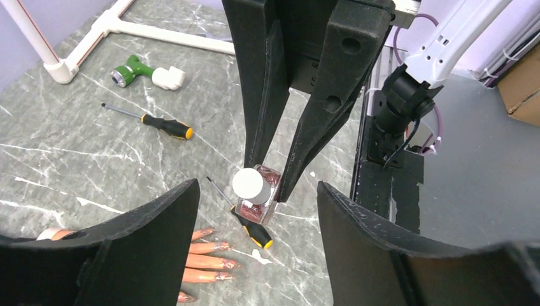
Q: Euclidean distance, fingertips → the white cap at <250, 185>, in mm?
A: 14 millimeters
